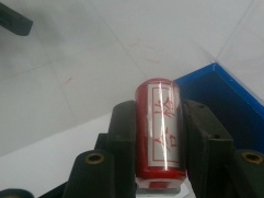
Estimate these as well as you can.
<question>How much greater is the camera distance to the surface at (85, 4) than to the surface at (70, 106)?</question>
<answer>11.8 cm.</answer>
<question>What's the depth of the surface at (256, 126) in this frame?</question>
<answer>21.2 cm.</answer>
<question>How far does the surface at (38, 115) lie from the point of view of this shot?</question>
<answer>24.8 cm.</answer>
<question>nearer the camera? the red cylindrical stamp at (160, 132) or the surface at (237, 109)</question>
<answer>The red cylindrical stamp at (160, 132).</answer>
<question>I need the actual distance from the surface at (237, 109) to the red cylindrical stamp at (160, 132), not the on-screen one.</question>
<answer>16.4 cm.</answer>
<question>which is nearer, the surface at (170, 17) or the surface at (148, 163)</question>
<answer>The surface at (148, 163).</answer>
